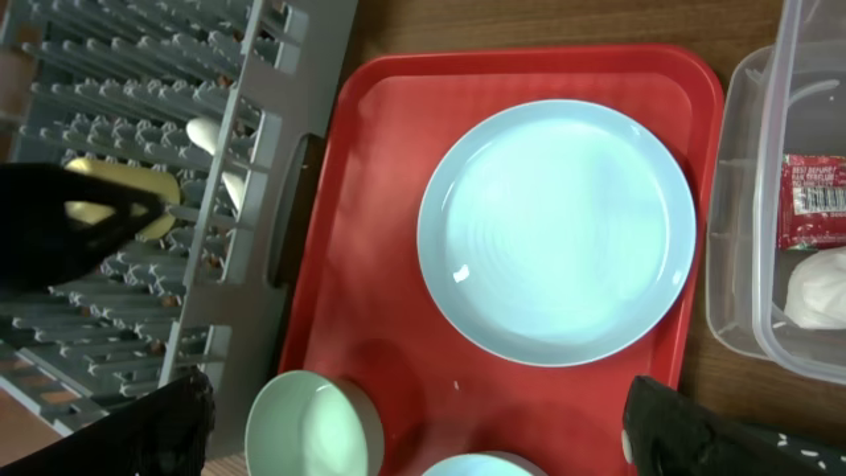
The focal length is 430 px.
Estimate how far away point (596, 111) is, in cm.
29.4
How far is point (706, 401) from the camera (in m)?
0.258
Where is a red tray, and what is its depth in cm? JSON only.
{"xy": [463, 401], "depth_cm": 32.1}
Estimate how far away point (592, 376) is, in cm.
28.6
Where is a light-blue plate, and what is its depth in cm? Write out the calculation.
Position in the image: (557, 222)
Endpoints: (418, 233), (695, 233)
Size in pixels = 695 - 418 = 277 px
Physical size ≈ 18.6 cm
Distance from the camera = focal length * physical size / size in pixels = 430 * 18.6 / 277 = 28.9 cm
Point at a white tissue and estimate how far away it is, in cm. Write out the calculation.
Position in the image: (814, 310)
Endpoints: (814, 254), (814, 328)
Size in pixels = 328 - 254 = 74 px
Physical size ≈ 3.8 cm
Distance from the camera = focal length * physical size / size in pixels = 430 * 3.8 / 74 = 22.1 cm
